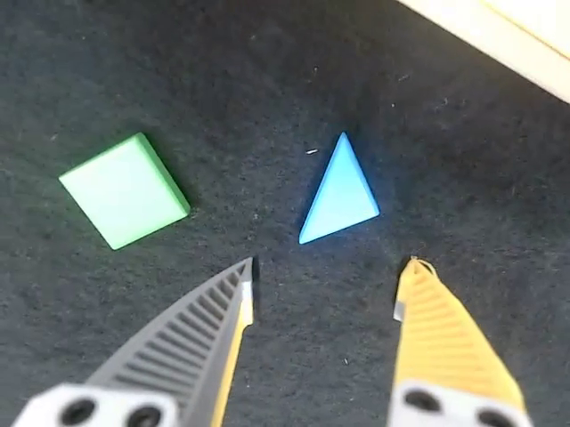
the green square near (125, 190) distance from viewpoint: 6.2 inches.
the green square near (125, 190) span across: 1.5 inches.
the light blue triangle near (339, 192) camera distance: 6.2 inches.
